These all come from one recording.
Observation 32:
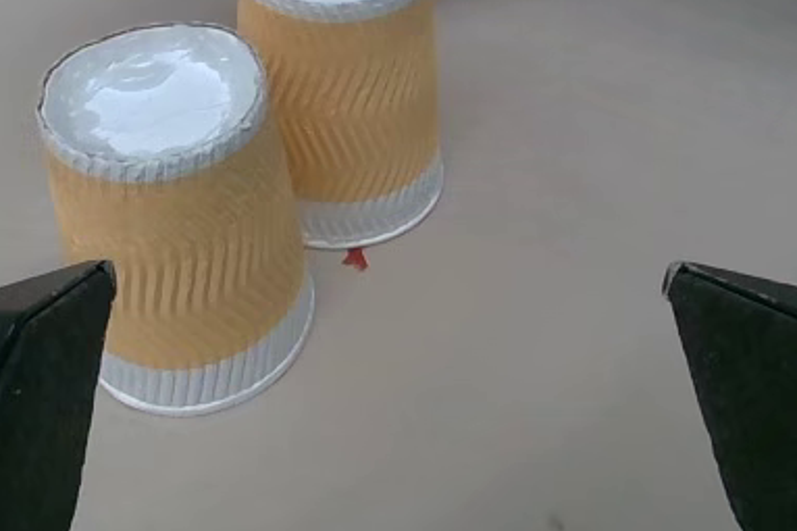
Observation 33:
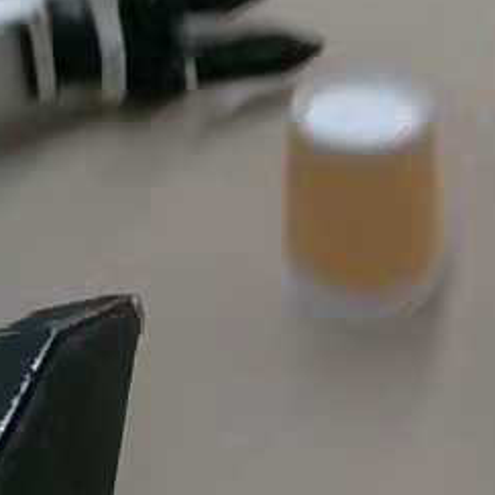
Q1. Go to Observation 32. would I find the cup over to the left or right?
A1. left

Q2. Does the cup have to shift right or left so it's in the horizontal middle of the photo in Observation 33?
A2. left

